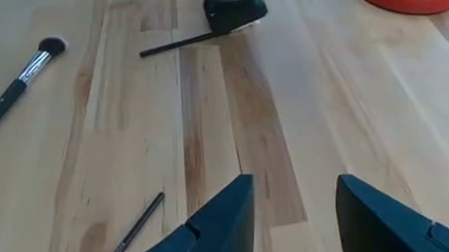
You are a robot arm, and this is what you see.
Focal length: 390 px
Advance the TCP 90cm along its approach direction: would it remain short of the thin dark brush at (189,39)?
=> No
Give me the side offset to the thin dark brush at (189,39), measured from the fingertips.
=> 9.7cm to the left
